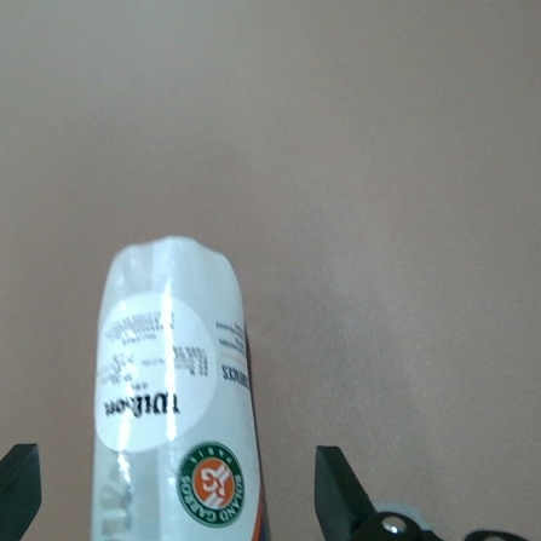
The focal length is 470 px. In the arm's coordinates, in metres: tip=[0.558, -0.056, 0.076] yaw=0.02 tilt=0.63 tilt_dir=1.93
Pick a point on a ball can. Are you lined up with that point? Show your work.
Ball can: at (176, 413)
Going straight down, the gripper lands at: (177, 473)
Error right in the picture ≈ 0.005 m
Error up in the picture ≈ 0.016 m
Picture right, in the arm's axes = (cos(yaw), sin(yaw)) = (cos(0.02), sin(0.02)) = (1.000, 0.020)
Picture up, in the arm's axes = (-sin(yaw), cos(yaw)) = (-0.020, 1.000)
Move = error right × picture right + error up × picture up = 0.005 × (1.000, 0.020) + 0.016 × (-0.020, 1.000) = (0.005, 0.016) m
New position = tip + move = (0.558, -0.056) + (0.005, 0.016) = (0.563, -0.040) m
Distance to move = √(0.005² + 0.016²) = 0.017 m
Lined up (within 0.02 m)? 0.017 < 0.02, so yes
